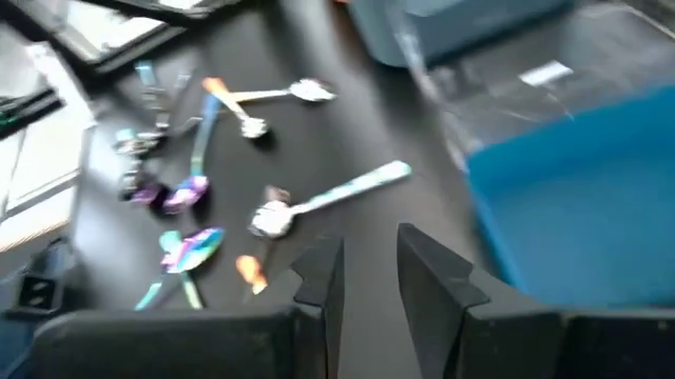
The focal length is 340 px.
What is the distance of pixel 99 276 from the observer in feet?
1.36

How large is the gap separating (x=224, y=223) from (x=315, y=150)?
0.13 m

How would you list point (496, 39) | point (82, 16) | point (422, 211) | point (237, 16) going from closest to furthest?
point (422, 211) < point (496, 39) < point (237, 16) < point (82, 16)

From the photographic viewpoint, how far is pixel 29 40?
1.916 feet

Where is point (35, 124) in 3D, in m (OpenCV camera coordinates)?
(-0.600, -0.131, 0.674)

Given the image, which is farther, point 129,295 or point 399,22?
point 129,295

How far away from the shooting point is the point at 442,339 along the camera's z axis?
6.9 cm

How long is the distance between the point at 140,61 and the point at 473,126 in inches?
24.56

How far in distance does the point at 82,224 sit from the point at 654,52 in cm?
69.3

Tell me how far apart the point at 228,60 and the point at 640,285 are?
0.57 metres

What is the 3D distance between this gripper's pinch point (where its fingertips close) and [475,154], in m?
0.18

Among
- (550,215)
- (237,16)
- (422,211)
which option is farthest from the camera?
(237,16)

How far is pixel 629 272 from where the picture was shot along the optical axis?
0.791ft

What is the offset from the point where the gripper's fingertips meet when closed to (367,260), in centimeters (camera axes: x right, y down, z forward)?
(1.7, 4.5, 20.3)

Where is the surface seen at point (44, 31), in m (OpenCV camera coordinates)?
(-0.499, -0.273, 0.580)

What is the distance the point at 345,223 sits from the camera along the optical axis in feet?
1.11

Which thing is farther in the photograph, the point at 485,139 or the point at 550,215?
the point at 485,139

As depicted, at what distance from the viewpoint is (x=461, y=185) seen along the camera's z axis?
31.6cm

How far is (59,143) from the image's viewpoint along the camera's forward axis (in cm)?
60.8

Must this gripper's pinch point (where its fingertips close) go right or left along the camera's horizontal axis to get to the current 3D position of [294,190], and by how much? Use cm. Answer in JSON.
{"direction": "left", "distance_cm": 5.7}

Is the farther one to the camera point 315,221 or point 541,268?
point 315,221

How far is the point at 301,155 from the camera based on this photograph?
399mm

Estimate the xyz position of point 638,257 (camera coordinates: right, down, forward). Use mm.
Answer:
(217, 48, 243)

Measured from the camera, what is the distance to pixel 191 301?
0.35 m

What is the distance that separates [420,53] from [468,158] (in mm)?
183

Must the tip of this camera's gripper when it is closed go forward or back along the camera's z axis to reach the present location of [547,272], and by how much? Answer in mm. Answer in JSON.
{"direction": "forward", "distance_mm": 149}

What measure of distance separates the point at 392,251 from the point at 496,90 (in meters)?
0.20
